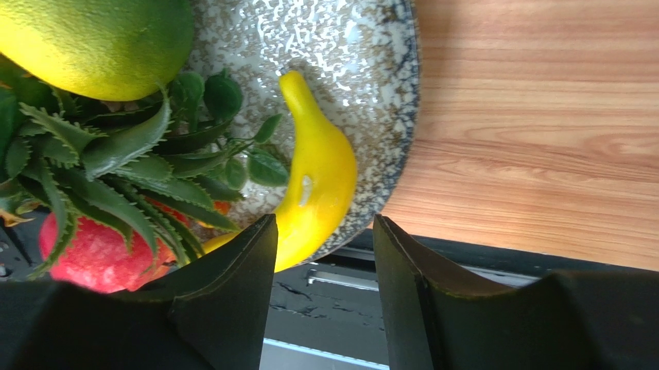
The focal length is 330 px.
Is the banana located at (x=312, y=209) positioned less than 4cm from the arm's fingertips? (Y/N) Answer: Y
